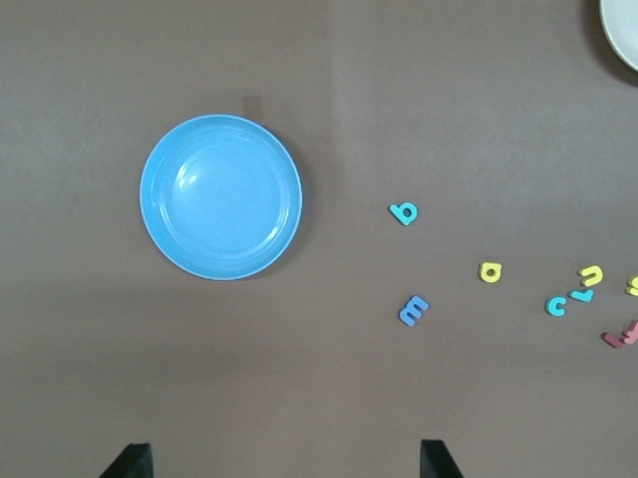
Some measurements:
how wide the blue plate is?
It's about 195 millimetres across.

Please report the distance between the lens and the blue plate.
Close to 566 millimetres.

